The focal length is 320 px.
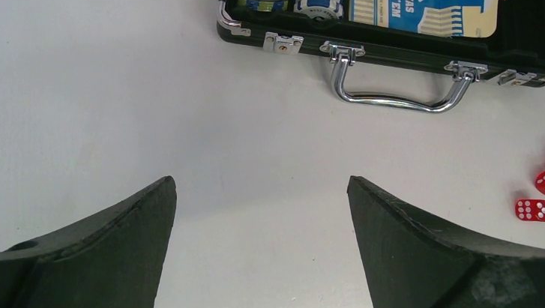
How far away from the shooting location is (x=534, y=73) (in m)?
0.261

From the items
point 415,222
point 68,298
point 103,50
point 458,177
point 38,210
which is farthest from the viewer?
point 458,177

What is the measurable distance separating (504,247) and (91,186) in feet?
0.777

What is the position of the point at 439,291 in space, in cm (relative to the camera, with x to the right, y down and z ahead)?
(3.8, 3.1, 7.4)

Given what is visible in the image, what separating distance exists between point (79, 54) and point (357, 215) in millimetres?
236

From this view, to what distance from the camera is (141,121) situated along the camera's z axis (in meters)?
0.240

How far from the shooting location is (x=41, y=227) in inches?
8.51

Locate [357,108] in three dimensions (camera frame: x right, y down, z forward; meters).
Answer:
(0.071, -0.038, 0.270)

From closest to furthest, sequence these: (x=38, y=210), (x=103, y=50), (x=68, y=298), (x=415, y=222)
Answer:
(x=68, y=298), (x=415, y=222), (x=38, y=210), (x=103, y=50)

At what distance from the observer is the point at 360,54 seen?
246 millimetres

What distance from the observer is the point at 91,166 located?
228mm

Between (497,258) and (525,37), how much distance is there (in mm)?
299

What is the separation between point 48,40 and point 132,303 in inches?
9.13

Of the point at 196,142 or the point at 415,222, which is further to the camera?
the point at 196,142

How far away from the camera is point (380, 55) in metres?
0.252

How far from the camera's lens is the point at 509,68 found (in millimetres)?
258

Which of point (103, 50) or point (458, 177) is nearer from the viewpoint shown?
point (103, 50)

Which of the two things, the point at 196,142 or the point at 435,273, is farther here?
the point at 196,142

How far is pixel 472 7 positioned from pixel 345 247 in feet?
0.712

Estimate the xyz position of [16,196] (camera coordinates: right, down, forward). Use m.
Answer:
(-0.177, 0.029, 0.217)

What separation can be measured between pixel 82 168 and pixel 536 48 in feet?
1.219

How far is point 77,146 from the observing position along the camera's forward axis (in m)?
0.229

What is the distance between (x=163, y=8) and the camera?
25.9 cm
